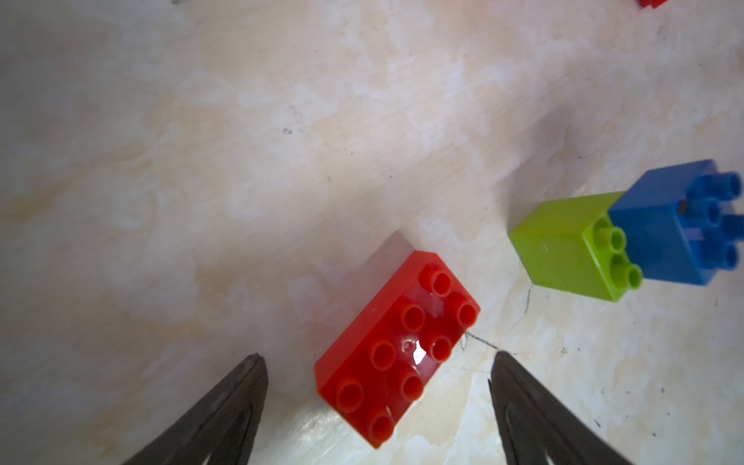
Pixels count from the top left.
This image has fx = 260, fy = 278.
| the blue brick at column 675, row 215 lateral displacement from the jaws (cm) | 10.1 right |
| the lime brick at column 569, row 244 lateral displacement from the jaws (cm) | 8.1 right |
| in-hand camera vertical offset from the gripper's centerline to the blue brick at column 675, row 215 (cm) | 5.1 up |
| the blue brick at column 675, row 215 depth from viewpoint (cm) | 8.7 |
| Cam view up-or-down from the tool axis for the lime brick at column 569, row 244 | up |
